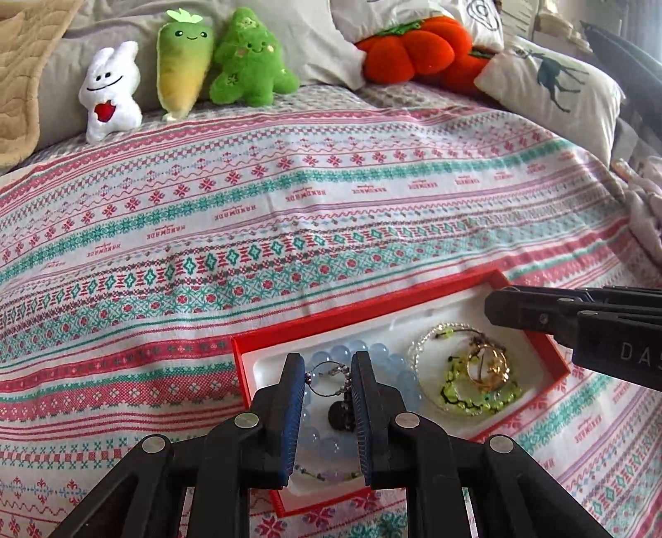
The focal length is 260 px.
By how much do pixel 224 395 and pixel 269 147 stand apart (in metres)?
0.263

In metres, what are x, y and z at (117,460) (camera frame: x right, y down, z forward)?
(-0.125, 0.107, 0.120)

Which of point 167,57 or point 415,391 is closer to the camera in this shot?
point 415,391

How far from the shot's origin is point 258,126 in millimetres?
334

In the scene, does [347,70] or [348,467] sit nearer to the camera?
[348,467]

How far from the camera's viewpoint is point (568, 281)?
25.6cm

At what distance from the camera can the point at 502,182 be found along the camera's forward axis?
358 mm

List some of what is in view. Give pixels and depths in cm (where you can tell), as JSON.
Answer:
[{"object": "thin silver beaded ring", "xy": [329, 379]}, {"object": "red box", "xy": [364, 308], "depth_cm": 16.7}, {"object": "deer pillow", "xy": [550, 87], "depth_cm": 47.3}, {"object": "white rabbit", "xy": [110, 93], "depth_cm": 34.2}, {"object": "green bead bracelet", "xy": [476, 397]}, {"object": "green tree", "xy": [248, 58], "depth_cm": 40.6}]

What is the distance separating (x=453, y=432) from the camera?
0.137m

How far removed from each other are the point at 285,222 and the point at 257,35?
0.407 m

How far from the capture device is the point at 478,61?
570 mm

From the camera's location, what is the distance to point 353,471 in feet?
0.408

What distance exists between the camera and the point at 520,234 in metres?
0.299

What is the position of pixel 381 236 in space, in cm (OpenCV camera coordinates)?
(4.4, -3.6, 26.6)

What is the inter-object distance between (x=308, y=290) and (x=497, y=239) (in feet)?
0.686

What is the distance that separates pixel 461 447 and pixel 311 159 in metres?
0.311

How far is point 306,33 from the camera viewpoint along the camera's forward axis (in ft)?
1.586

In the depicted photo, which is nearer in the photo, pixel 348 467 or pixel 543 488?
pixel 543 488
